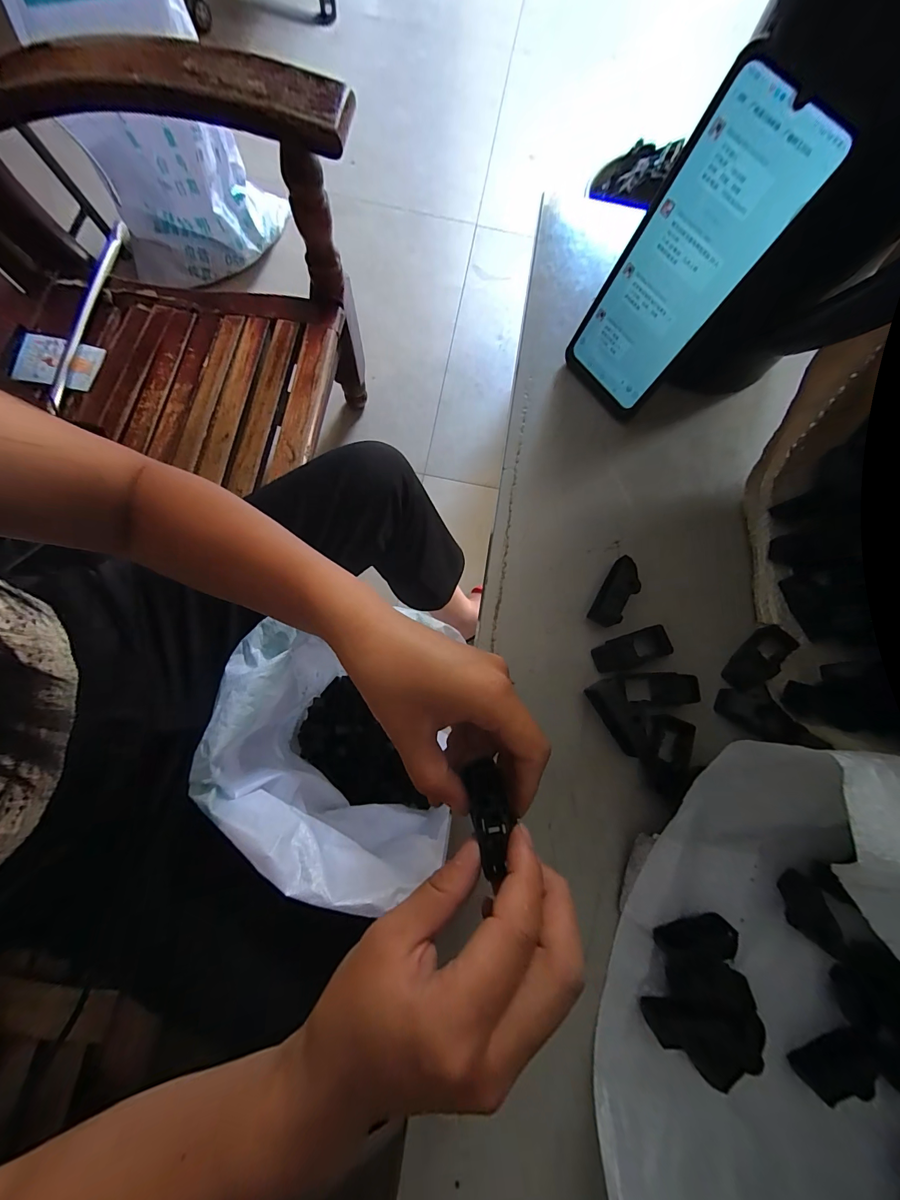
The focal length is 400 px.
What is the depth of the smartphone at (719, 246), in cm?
25.6
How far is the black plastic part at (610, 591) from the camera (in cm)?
28.1
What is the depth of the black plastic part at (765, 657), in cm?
27.9
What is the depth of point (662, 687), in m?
0.262
